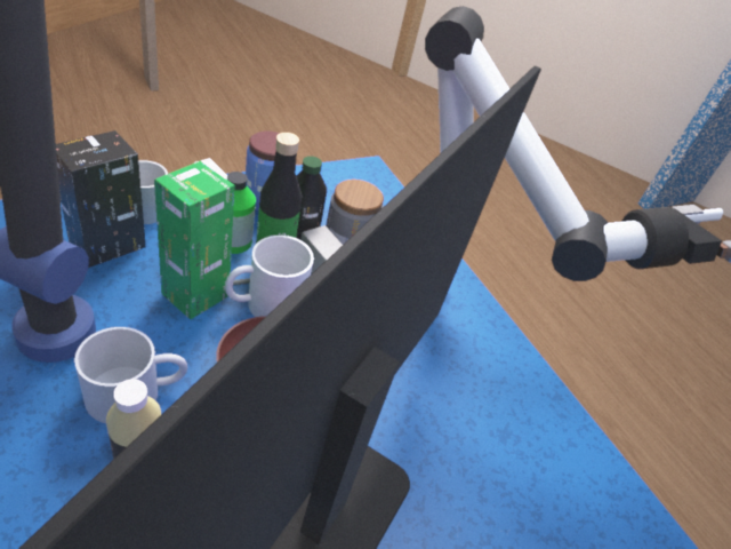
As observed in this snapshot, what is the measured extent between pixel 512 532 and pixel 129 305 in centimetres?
58.6

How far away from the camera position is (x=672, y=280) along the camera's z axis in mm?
2551

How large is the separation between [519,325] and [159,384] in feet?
5.449

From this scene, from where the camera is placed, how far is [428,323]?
2.458ft

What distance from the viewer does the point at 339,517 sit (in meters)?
0.660

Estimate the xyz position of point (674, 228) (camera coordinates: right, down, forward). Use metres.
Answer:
(0.354, -0.053, 0.670)

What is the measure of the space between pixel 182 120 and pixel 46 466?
7.548 feet

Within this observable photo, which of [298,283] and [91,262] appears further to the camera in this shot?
[91,262]

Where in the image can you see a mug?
(118, 365)

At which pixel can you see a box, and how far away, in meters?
(194, 237), 0.732 meters

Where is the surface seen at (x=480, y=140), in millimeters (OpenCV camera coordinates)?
(92, -107, 467)

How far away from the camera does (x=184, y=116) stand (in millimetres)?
2729

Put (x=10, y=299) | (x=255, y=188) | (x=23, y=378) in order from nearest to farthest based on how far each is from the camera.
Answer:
(x=23, y=378), (x=10, y=299), (x=255, y=188)

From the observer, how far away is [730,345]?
2.316m

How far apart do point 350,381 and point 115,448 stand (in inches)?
11.67

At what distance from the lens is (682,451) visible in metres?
1.896

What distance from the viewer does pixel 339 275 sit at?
31.4 cm

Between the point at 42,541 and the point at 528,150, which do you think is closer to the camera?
the point at 42,541

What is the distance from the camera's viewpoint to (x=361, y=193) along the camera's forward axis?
0.957 metres
